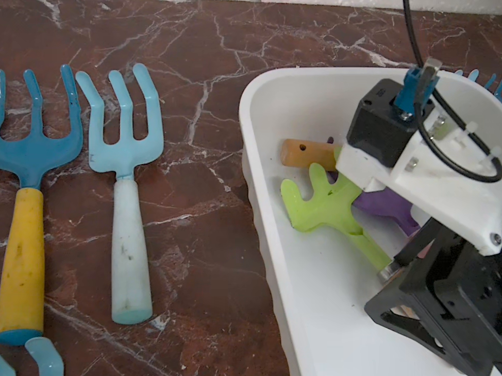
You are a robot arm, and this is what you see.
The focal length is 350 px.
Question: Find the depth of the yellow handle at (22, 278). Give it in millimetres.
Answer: About 215 millimetres.

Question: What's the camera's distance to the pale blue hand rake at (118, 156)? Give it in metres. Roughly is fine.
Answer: About 0.29 metres.

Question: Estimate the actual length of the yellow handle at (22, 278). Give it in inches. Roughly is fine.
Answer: About 4 inches.

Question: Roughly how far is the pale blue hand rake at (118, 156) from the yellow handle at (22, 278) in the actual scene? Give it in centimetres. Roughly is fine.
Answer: About 12 centimetres.

